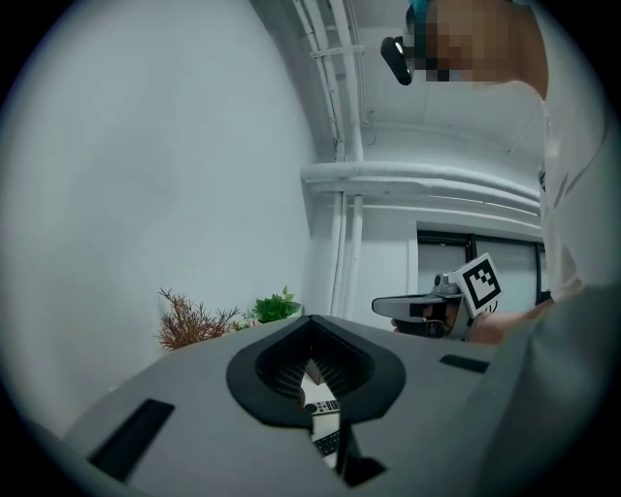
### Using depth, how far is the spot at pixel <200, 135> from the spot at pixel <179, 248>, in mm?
around 398 mm

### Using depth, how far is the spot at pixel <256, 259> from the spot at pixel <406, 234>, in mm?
around 1433 mm

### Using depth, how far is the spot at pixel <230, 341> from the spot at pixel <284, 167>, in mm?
around 1101 mm

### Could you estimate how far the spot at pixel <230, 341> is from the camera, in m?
around 0.072 m

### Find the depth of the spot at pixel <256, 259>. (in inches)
around 29.8 in

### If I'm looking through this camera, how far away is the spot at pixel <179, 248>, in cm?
around 36.8 cm

